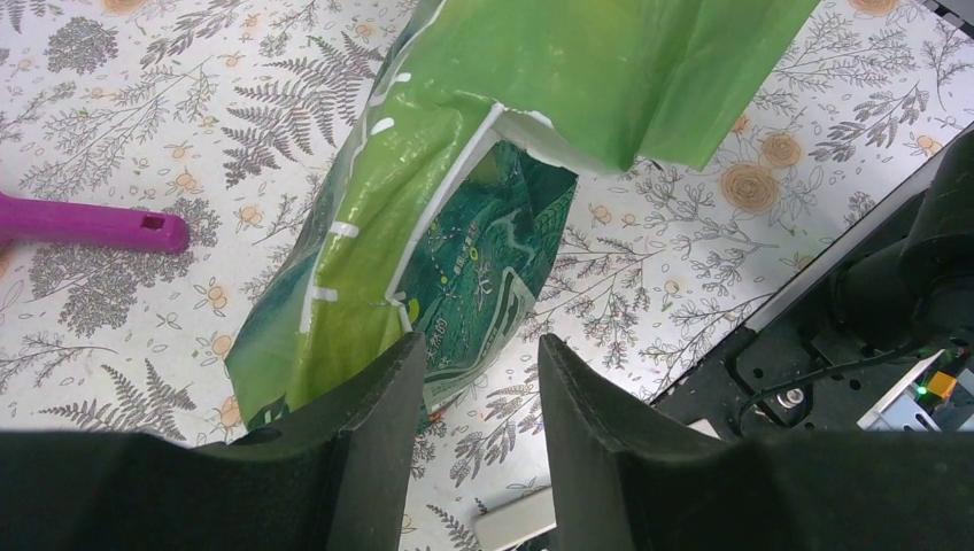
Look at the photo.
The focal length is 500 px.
required lateral move for the green bag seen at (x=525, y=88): right
gripper lateral delta to the scoop: left: 29 centimetres
